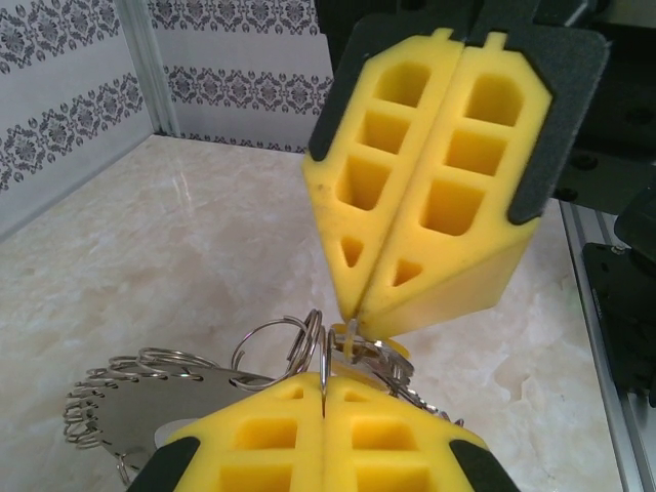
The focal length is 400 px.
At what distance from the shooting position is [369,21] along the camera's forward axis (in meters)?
0.094

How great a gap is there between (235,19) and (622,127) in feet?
2.284

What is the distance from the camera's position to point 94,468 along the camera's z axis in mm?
309

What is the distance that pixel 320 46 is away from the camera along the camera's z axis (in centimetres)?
65.0

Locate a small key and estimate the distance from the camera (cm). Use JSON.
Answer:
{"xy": [351, 330], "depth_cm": 8.6}

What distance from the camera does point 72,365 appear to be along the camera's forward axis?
1.246ft

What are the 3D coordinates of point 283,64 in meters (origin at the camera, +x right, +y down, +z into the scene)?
(-0.065, -0.317, 0.687)

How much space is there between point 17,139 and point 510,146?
689 millimetres

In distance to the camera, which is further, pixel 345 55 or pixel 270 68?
pixel 270 68

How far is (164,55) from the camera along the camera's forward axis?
29.39 inches

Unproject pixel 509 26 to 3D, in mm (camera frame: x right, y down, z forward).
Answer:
(39, -46, 82)

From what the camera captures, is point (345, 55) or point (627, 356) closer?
point (345, 55)

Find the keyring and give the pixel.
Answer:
[155, 394]

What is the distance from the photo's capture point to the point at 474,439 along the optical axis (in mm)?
65

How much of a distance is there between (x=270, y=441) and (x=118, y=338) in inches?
15.23

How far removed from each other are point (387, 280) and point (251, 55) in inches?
28.18

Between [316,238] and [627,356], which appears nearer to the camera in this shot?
[627,356]

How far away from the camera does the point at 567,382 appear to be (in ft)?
1.157

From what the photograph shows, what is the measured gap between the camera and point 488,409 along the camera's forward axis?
0.336 m
